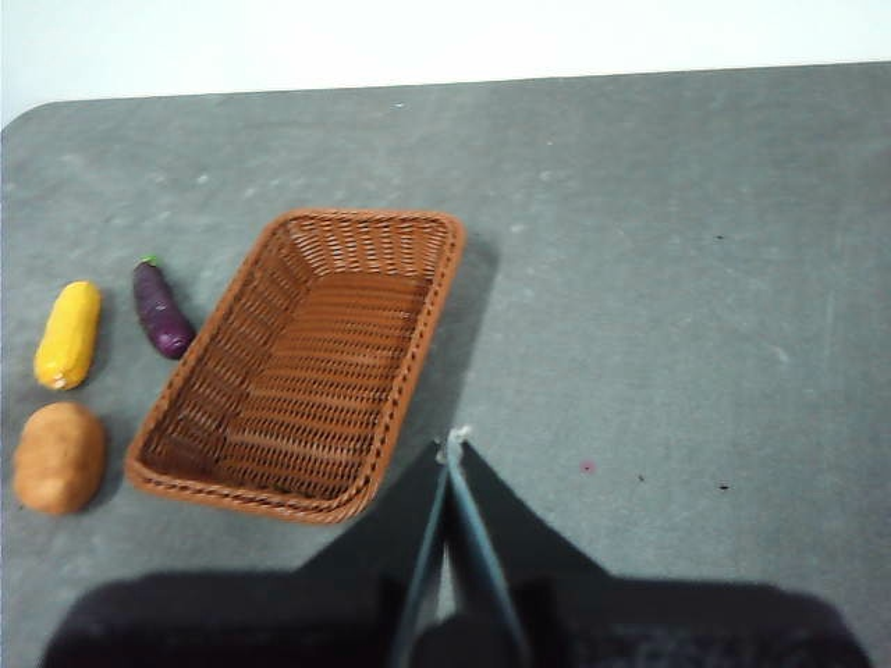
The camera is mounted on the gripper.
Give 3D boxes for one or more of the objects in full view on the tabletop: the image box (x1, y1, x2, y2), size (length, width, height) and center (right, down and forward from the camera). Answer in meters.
- brown potato: [14, 402, 106, 514], [0.079, 0.048, 0.052], [-0.291, 0.101, 0.491] m

